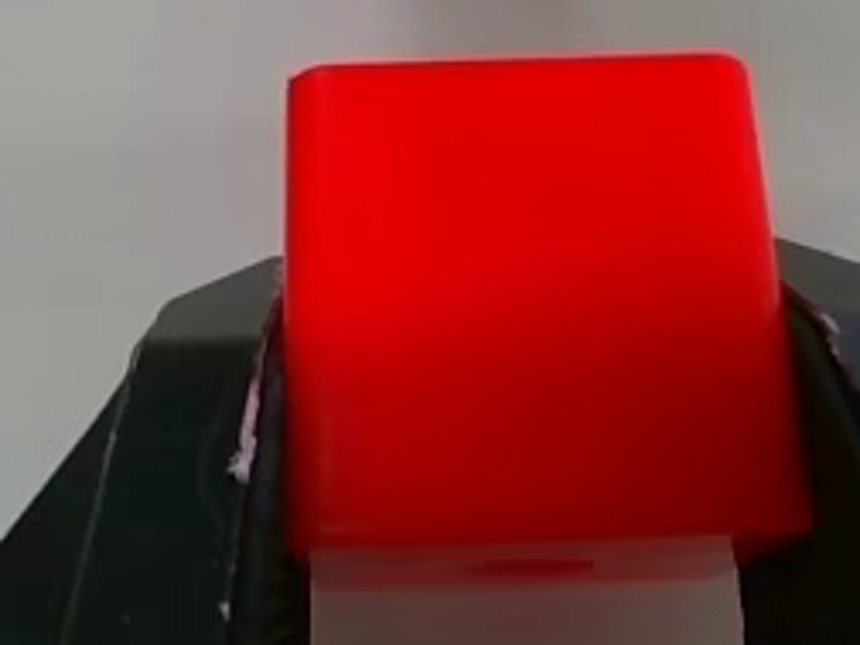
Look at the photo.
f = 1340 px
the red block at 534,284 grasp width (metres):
0.028
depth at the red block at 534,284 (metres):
0.076
